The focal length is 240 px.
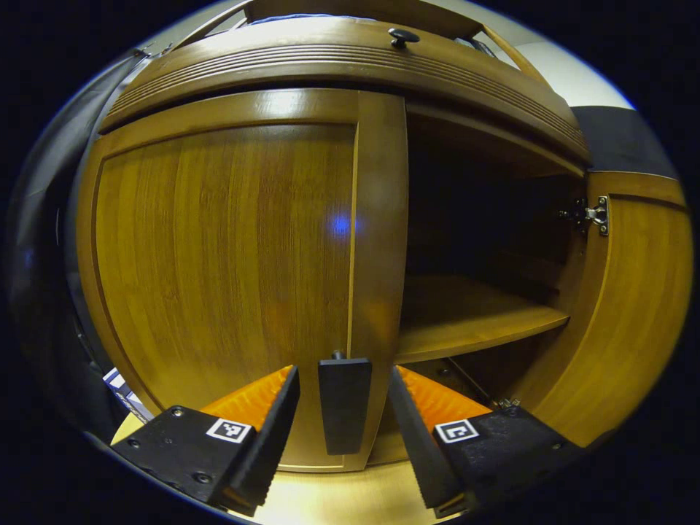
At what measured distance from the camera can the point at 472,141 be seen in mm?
169

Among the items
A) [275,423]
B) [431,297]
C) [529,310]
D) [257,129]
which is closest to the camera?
[275,423]

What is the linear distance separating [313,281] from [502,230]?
1.225 ft

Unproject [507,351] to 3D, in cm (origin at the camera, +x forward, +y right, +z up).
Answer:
(32.0, 28.4, -18.1)

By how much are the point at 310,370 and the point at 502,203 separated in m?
0.416

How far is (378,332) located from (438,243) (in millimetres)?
383

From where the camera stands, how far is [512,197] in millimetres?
313

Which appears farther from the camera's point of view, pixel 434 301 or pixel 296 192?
pixel 434 301

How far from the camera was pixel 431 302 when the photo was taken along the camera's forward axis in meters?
0.285

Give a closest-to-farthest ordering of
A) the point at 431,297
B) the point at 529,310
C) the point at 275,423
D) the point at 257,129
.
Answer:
the point at 275,423 → the point at 257,129 → the point at 529,310 → the point at 431,297

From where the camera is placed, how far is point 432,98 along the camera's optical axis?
12.0 cm

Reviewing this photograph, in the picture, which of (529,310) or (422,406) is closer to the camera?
(422,406)

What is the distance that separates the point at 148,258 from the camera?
0.124 metres

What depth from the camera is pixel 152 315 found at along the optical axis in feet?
0.441

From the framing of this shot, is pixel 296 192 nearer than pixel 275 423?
No

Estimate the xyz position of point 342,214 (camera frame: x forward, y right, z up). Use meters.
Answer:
(0.135, -0.004, 0.032)

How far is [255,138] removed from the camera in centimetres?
11.5

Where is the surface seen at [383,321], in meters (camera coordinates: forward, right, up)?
(0.148, 0.022, -0.044)

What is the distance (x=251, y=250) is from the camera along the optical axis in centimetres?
13.3

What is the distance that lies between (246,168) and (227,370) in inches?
6.67

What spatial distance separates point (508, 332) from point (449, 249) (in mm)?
328

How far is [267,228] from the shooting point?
0.131 metres

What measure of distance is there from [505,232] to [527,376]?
0.938 feet
